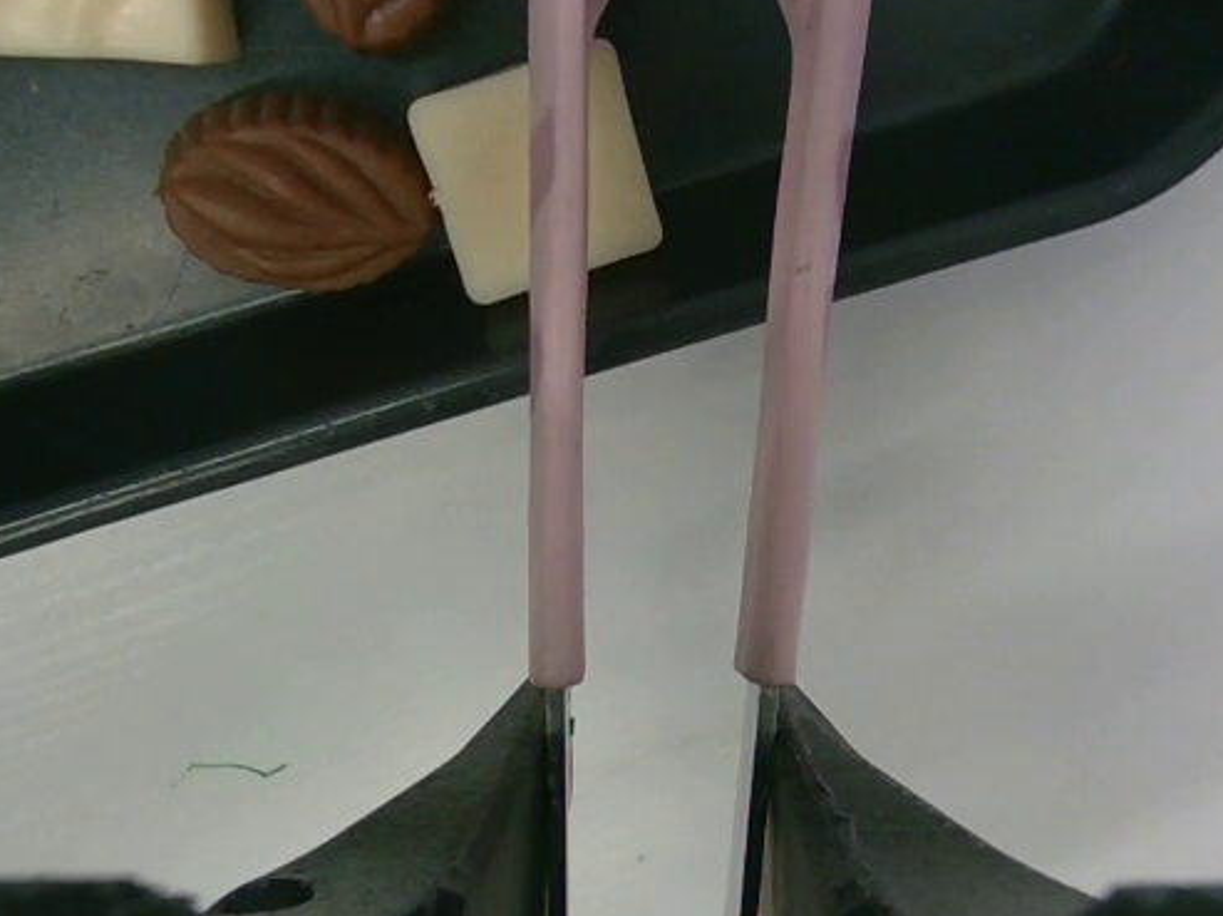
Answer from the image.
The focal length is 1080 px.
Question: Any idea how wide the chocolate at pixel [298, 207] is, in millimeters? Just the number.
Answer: 32

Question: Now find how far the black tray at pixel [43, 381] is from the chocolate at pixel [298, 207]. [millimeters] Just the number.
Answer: 50

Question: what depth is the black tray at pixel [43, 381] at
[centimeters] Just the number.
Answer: 15.3

